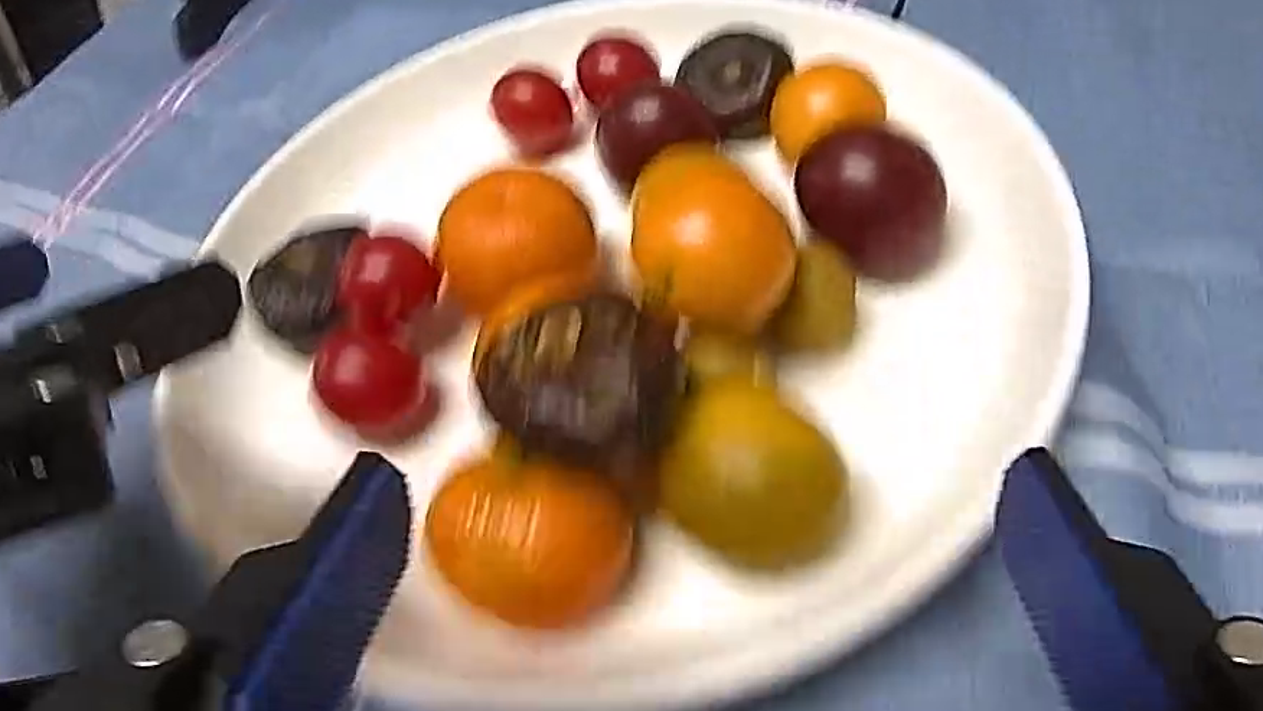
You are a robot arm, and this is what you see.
(1) Which vertical edge of the frame is the closest one to the white plate seen at (955,380), left or right? Answer in JSON.
Solution: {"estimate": "right"}
(2) To get the white plate seen at (955,380) out of the picture by the longest sideways route, do I slide it right or left? Answer in JSON.
Solution: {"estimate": "left"}
